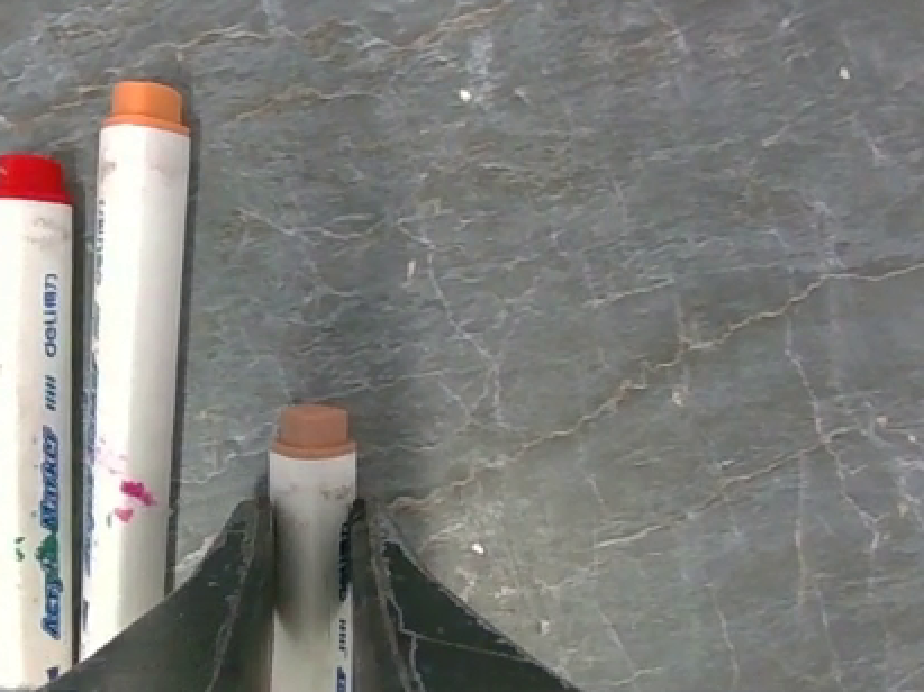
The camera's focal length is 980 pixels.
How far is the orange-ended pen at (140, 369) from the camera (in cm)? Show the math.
Real size ≈ 1.3 cm
Edges: (92, 368), (179, 371)
Size in pixels = √((179 − 92)² + (371 − 368)²) = 87 px
Distance = focal length × real size / size in pixels = 980 × 1.3 / 87 = 14.6 cm
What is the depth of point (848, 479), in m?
0.155
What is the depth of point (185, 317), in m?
0.151
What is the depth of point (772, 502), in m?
0.155
